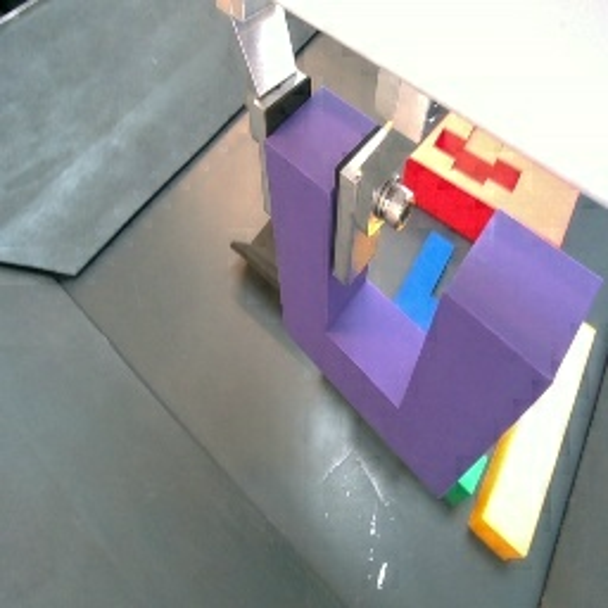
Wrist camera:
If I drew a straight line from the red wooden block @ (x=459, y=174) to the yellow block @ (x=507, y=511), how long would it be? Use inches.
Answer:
Roughly 11.2 inches in a straight line.
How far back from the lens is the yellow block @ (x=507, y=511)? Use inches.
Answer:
That's 12.3 inches.
